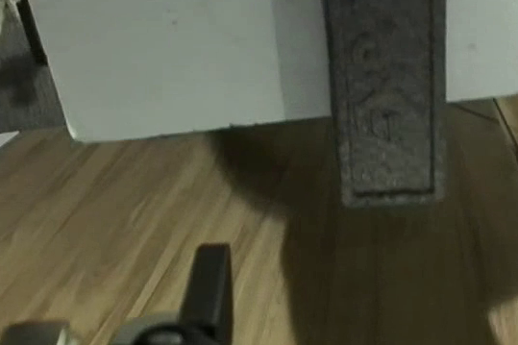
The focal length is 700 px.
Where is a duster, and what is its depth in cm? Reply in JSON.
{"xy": [395, 53], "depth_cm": 30.4}
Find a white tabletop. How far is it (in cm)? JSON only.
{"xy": [146, 41], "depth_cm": 33.7}
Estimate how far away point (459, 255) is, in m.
0.744
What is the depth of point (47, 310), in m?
0.776
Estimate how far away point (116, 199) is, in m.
1.047
